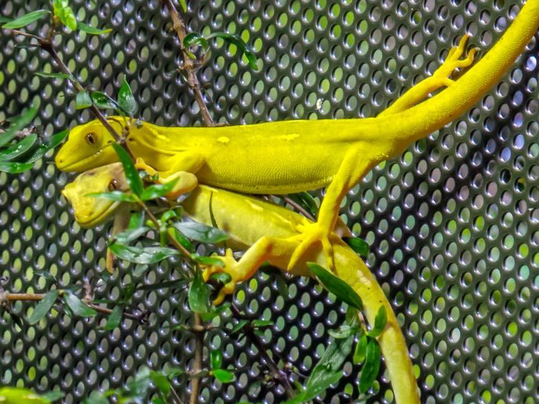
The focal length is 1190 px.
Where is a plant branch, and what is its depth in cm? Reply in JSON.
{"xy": [22, 298], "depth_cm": 31.9}
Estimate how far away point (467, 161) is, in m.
0.329
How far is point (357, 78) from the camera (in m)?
0.345
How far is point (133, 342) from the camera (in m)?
0.371
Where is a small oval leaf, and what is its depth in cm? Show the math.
Location: (336, 286)
Endpoints: (308, 263), (362, 307)
Span in pixels = sqrt((362 - 308)^2 + (307 - 263)^2) = 70 px
Actual span ≈ 1.8 cm
Depth = focal length * actual span / span in pixels = 1190 * 1.8 / 70 = 30.6 cm
